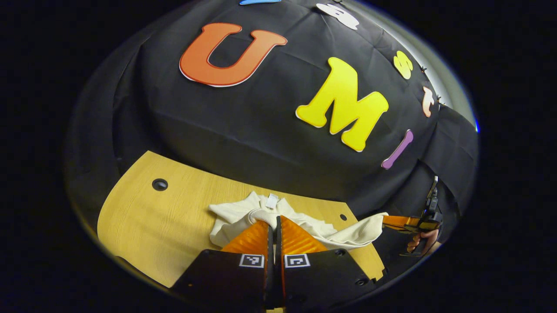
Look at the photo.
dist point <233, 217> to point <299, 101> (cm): 44.1
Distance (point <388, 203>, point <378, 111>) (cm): 81.3
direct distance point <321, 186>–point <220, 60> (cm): 69.2
